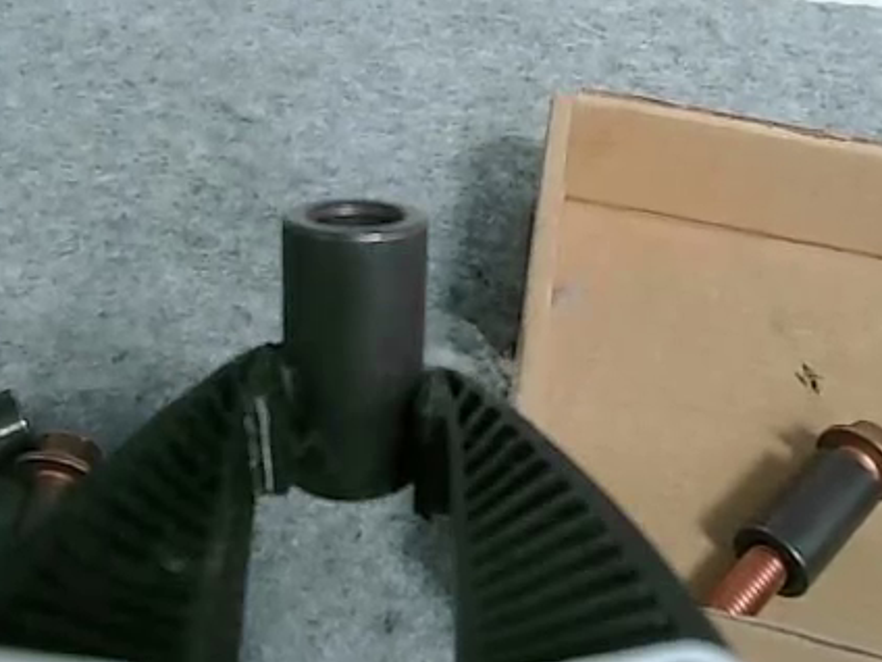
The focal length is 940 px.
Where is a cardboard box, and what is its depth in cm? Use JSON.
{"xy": [689, 332], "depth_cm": 27.3}
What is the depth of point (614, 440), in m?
0.243
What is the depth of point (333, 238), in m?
0.116
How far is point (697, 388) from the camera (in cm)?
25.8
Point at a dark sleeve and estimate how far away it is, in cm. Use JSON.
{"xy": [352, 325], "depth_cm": 11.9}
